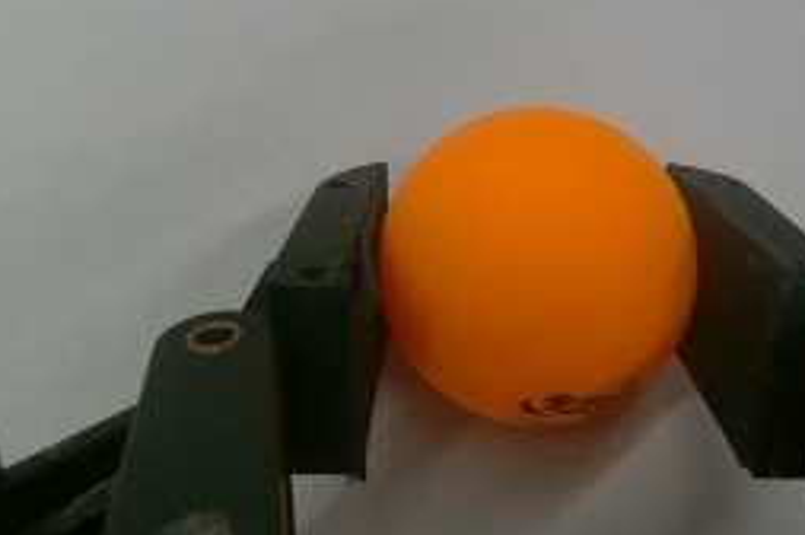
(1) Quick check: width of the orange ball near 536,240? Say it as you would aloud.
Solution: Three centimetres.
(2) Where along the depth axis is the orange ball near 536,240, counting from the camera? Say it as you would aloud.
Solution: Seven centimetres.
